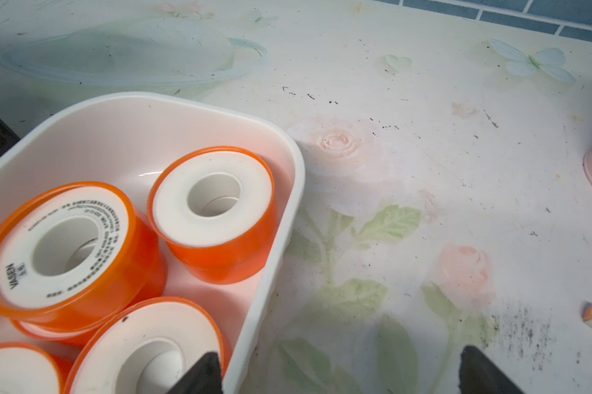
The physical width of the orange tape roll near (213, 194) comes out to 7.0 cm.
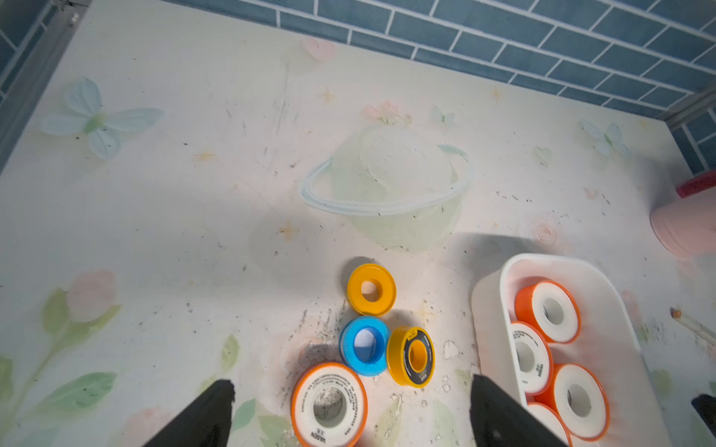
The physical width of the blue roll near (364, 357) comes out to 5.0 cm.
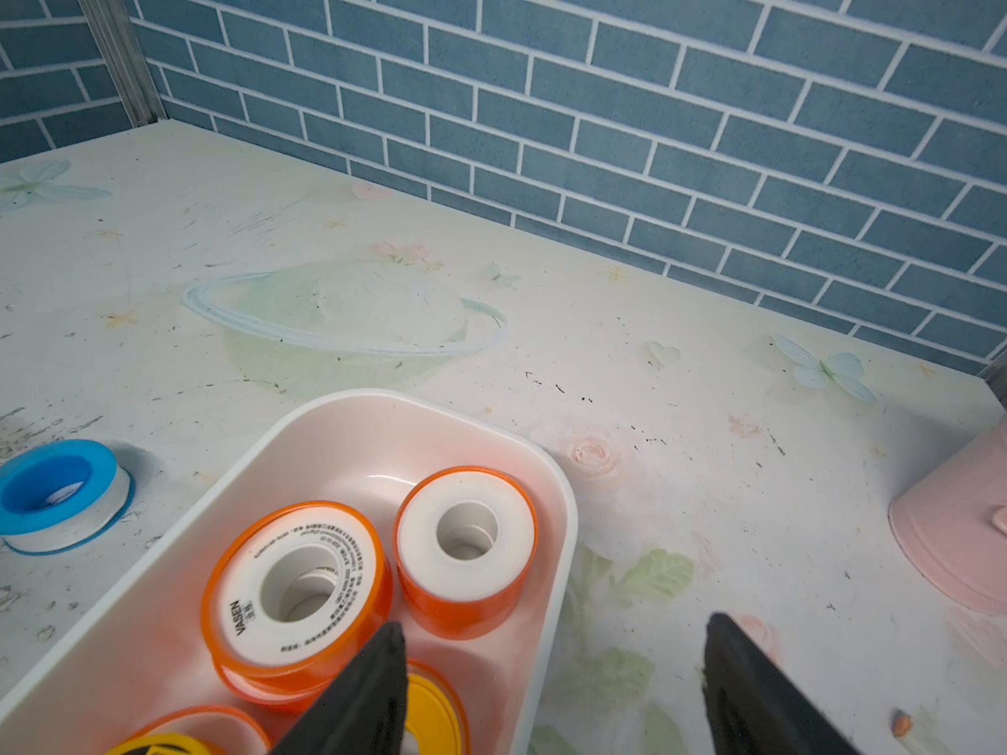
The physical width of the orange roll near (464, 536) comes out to 6.9 cm.
